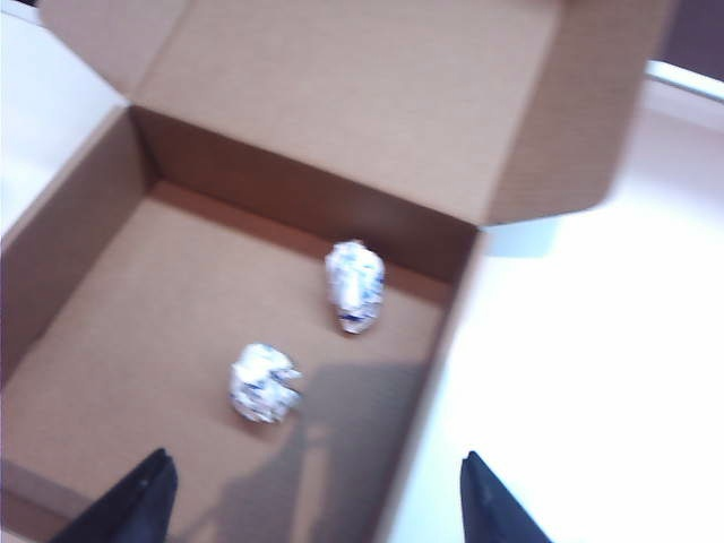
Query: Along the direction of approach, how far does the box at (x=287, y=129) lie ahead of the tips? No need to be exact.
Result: 0.20 m
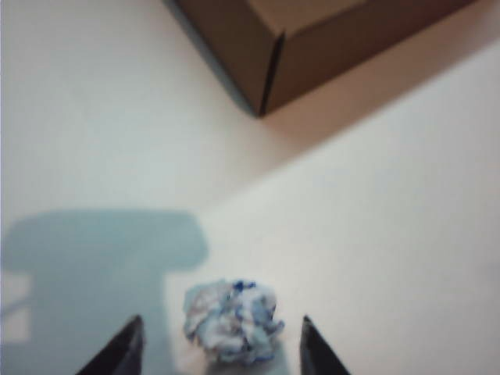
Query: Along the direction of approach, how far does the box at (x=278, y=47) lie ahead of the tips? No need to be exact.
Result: 0.08 m
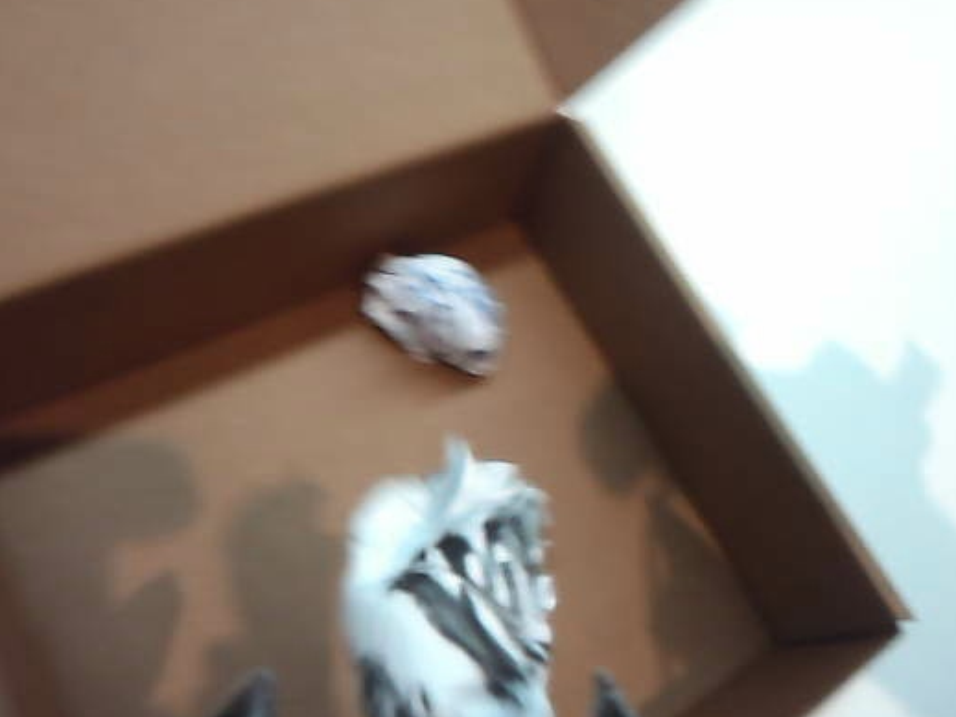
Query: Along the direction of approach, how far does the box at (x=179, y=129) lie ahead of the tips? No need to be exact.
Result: 0.16 m
